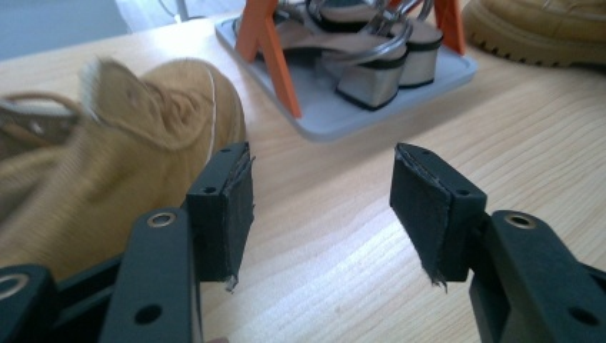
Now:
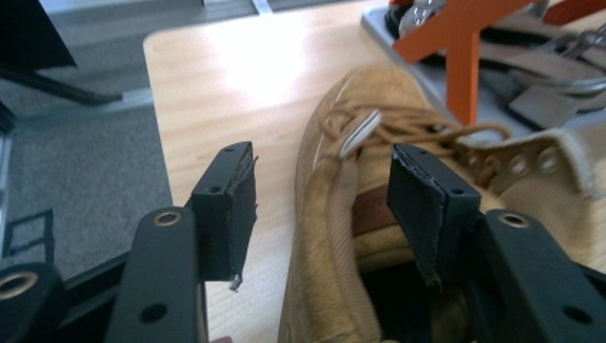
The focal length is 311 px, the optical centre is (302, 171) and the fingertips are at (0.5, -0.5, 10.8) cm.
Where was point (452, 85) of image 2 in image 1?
[272, 75]
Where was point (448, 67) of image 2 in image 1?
[265, 59]
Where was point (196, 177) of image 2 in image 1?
out of view
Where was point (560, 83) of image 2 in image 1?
[353, 55]
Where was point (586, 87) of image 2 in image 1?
[374, 54]
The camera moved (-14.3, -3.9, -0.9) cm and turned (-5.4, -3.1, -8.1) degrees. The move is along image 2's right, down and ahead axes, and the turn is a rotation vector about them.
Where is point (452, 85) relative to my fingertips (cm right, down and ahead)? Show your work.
In image 1: (272, 75)
Lens distortion: small
With the camera's turn undone = (272, 75) rotated by (5.4, 3.1, 8.1) degrees = (304, 40)
Disparity in x = 304 - 452 = -148 px
Pixels from centre = 304 - 302 = 2 px
Depth = (focal length × move right - pixels from centre × move ahead) / disparity = (311 × (-14.3) - 2 × (-0.9)) / (-148) = (-4447.3 - (-1.8)) / (-148) = -4445.5 / (-148) = 30.0 cm
Right of the camera = (x - centre x) × depth / focal length = (452 - 302) × 30.0 / 311 = 14.5 cm
Down from the camera = (y - centre y) × depth / focal length = (85 - 171) × 30.0 / 311 = -8.3 cm
Offset = (right, down, depth) - fingertips = (14.5, -8.3, 30.0) - (0.5, -0.5, 10.8) = (14.0, -7.8, 19.2) cm
Between the fingers? no
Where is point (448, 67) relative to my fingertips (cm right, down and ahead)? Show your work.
In image 1: (265, 59)
Lens distortion: small
With the camera's turn undone = (265, 59) rotated by (5.4, 3.1, 8.1) degrees = (300, 22)
Disparity in x = 300 - 448 = -148 px
Pixels from centre = 300 - 302 = -2 px
Depth = (focal length × move right - pixels from centre × move ahead) / disparity = (311 × (-14.3) - (-2) × (-0.9)) / (-148) = (-4447.3 - 1.8) / (-148) = -4449.1 / (-148) = 30.1 cm
Right of the camera = (x - centre x) × depth / focal length = (448 - 302) × 30.1 / 311 = 14.1 cm
Down from the camera = (y - centre y) × depth / focal length = (67 - 171) × 30.1 / 311 = -10.1 cm
Offset = (right, down, depth) - fingertips = (14.1, -10.1, 30.1) - (0.5, -0.5, 10.8) = (13.6, -9.6, 19.3) cm
Between the fingers? no
